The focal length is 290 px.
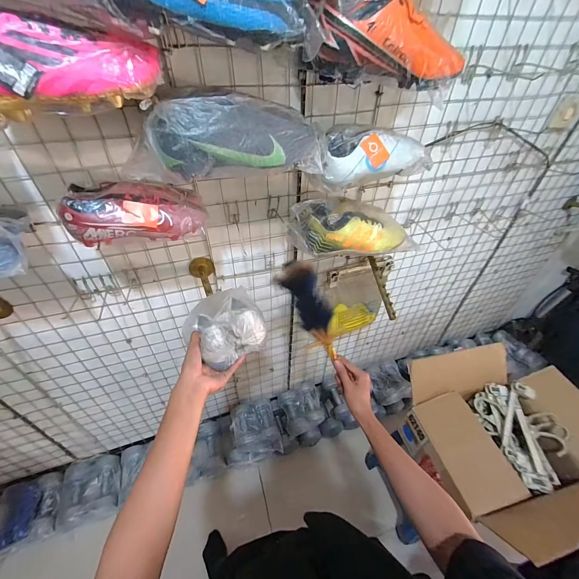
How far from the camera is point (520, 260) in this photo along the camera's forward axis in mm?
1366

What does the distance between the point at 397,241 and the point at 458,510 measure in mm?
536

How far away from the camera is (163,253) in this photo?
75.7cm

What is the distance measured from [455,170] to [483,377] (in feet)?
2.164

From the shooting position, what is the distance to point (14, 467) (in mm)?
1170

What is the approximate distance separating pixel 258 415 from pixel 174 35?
134.7 cm

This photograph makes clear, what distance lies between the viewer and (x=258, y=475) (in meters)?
1.321

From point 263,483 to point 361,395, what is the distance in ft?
3.380

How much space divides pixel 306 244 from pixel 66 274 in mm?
593

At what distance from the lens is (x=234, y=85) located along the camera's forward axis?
1.845 ft

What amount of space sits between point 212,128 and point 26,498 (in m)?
1.612

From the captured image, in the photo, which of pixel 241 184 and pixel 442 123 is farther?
pixel 442 123

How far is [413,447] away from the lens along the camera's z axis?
0.903 meters

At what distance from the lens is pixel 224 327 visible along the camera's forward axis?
51.8 cm

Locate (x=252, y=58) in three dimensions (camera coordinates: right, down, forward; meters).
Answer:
(-0.069, -0.439, 0.543)

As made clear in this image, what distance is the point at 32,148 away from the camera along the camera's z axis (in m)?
0.525

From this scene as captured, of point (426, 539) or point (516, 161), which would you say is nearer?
point (426, 539)

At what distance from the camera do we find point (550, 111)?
0.861 metres

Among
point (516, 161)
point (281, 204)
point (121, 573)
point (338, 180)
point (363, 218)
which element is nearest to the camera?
point (121, 573)

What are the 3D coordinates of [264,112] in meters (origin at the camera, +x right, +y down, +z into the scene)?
(-0.040, -0.290, 0.469)

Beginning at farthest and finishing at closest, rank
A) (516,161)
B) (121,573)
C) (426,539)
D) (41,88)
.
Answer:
(516,161) > (426,539) > (41,88) > (121,573)

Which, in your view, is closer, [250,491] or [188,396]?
[188,396]

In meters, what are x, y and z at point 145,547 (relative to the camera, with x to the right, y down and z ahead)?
(-0.159, 0.285, 0.316)
